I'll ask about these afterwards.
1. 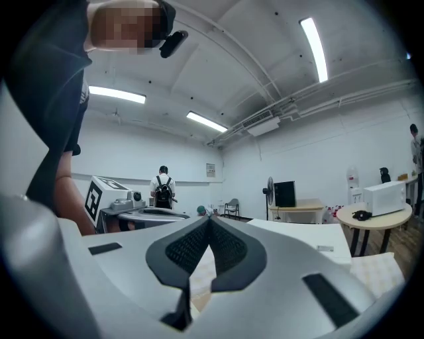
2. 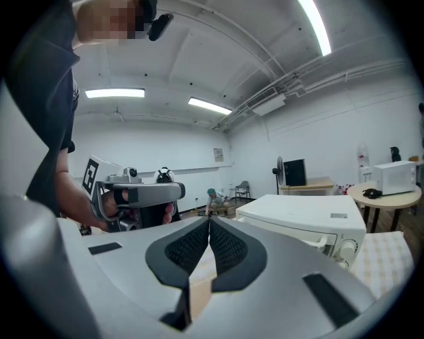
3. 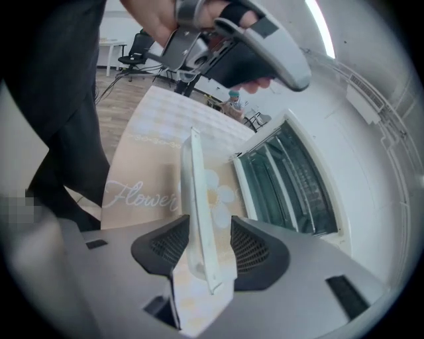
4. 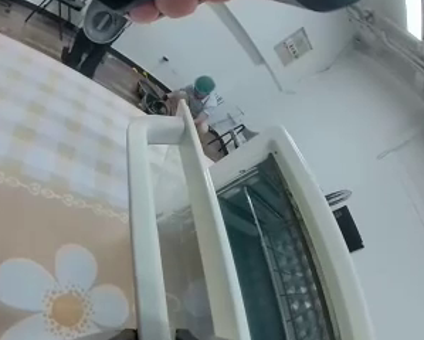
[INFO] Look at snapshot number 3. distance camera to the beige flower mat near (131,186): 0.6 ft
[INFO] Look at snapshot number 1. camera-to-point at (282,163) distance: 8.4 ft
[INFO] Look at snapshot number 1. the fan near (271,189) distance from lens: 7.7 ft
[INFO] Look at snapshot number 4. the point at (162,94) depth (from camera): 10.4 ft
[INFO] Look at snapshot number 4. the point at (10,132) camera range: 0.8 ft
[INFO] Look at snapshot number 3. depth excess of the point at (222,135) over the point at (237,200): 0.5 ft
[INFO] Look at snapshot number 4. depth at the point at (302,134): 11.2 ft
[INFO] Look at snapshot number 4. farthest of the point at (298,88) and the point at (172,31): The point at (298,88)
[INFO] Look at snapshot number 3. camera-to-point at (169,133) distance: 1.0 ft
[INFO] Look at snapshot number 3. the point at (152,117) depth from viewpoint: 1.0 ft
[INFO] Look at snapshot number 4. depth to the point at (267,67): 11.4 ft
